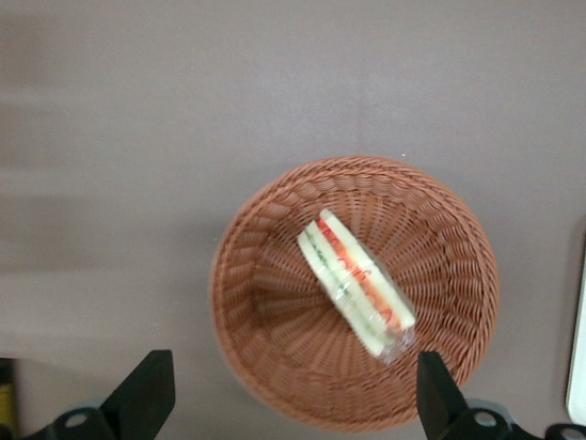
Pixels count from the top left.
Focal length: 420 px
The sandwich lies ahead of the gripper tips, along the gripper axis, by 20.7 cm.
I need to move sideways to line up with the sandwich, and the move is 3.7 cm to the right.
The left/right displacement of the basket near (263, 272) relative to the tool tip is 6.0 cm to the left.
